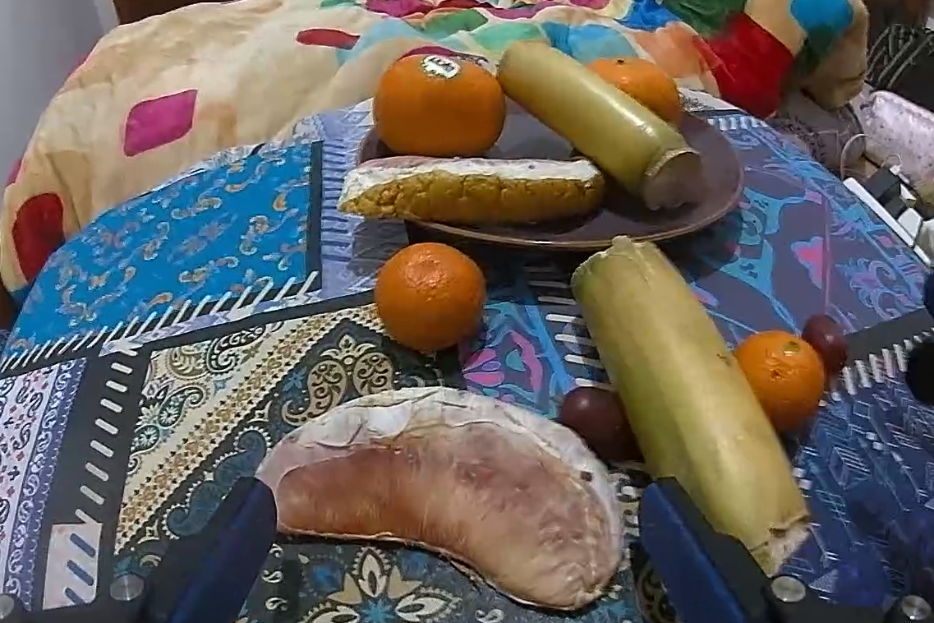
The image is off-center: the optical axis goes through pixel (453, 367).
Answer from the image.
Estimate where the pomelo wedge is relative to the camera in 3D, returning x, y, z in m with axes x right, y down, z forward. [0.000, 0.040, 0.121]
